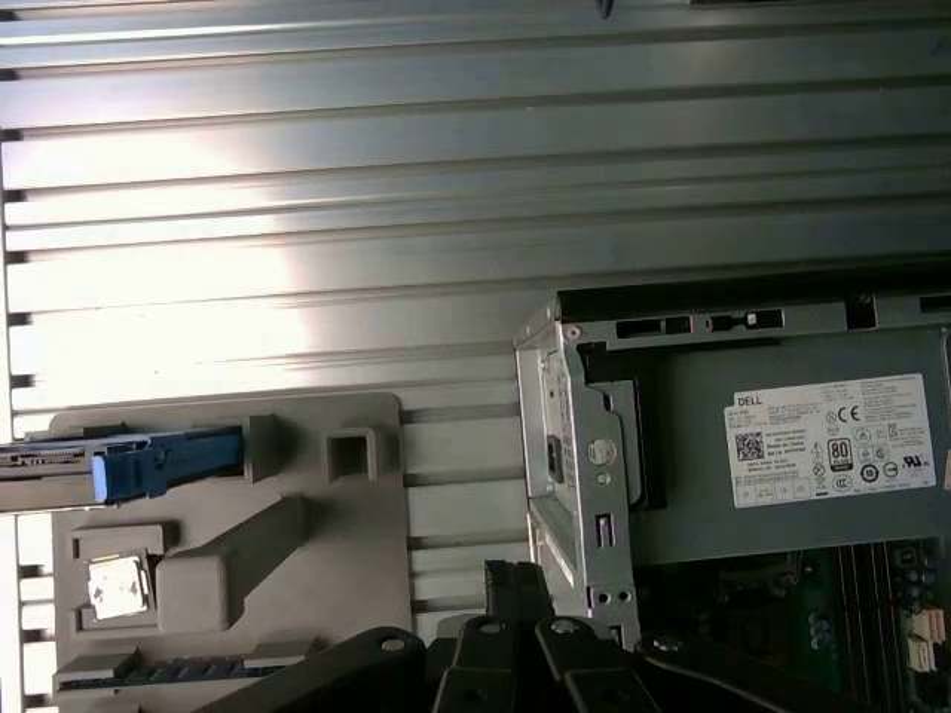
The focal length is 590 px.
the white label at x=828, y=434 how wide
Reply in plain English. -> The breadth of the white label at x=828, y=434 is about 42 millimeters.
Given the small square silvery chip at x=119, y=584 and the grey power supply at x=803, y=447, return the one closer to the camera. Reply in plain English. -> Comparing how far the small square silvery chip at x=119, y=584 and the grey power supply at x=803, y=447 are from the camera, the nearer is the grey power supply.
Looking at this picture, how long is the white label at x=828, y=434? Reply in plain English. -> Based on the photo, the length of the white label at x=828, y=434 is estimated at 78 millimeters.
